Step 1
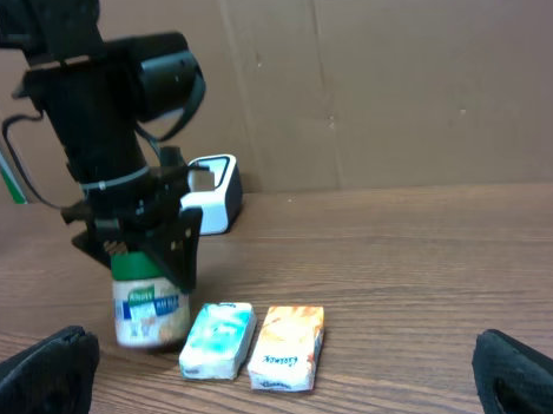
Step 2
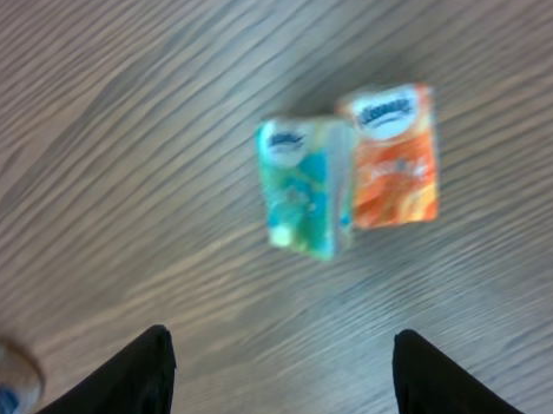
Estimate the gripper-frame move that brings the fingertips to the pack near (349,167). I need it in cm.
right: 2.9cm / up: 0.6cm / forward: 11.9cm
